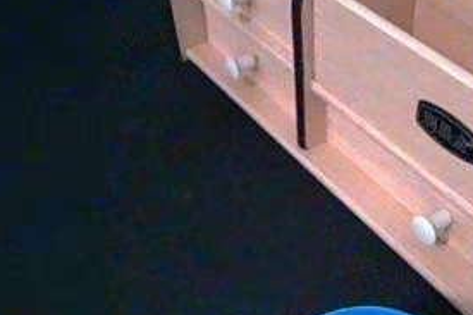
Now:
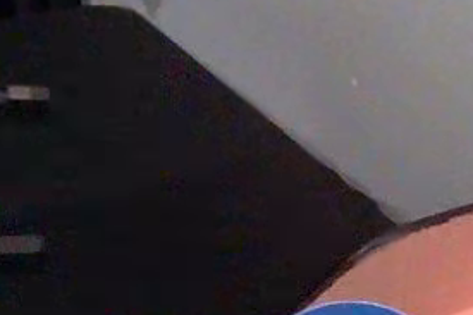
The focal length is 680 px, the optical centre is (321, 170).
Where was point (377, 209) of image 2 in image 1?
out of view
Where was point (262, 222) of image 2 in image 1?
out of view
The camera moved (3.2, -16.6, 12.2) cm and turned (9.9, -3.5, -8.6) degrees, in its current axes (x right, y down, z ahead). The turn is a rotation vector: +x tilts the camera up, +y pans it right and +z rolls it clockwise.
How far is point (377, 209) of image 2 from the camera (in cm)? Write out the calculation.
In image 1: out of view, so can't triangulate
Depth ≈ 49.1 cm
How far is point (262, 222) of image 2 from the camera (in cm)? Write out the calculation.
In image 1: out of view, so can't triangulate
Depth ≈ 46.5 cm
